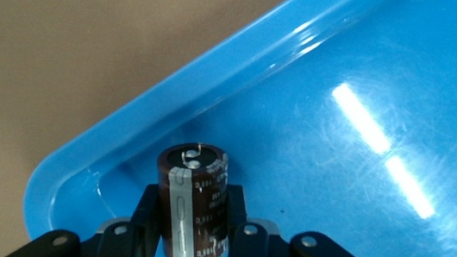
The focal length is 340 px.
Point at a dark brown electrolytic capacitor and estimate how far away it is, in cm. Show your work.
Pixel: (192, 203)
Edge pixels: (161, 206), (227, 206)
Apparent size = 227 − 161 = 66 px
Physical size ≈ 2.7 cm
Depth = focal length × physical size ÷ apparent size = 340 × 2.7 ÷ 66 = 13.9 cm
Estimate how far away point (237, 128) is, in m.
0.165
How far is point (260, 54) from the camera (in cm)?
12.9
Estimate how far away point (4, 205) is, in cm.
18.7
